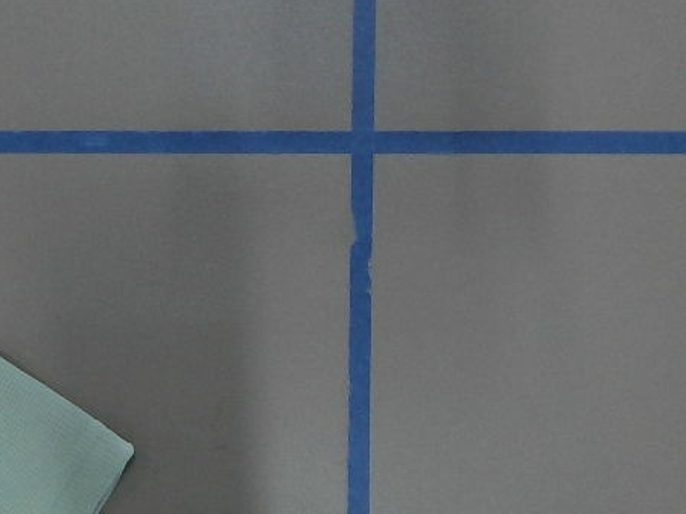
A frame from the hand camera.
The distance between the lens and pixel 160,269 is 32 cm.
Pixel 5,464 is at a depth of 31 cm.
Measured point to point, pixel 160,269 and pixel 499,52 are 18 cm apart.
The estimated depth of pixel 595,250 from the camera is 32 cm.
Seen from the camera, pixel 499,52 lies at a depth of 32 cm.
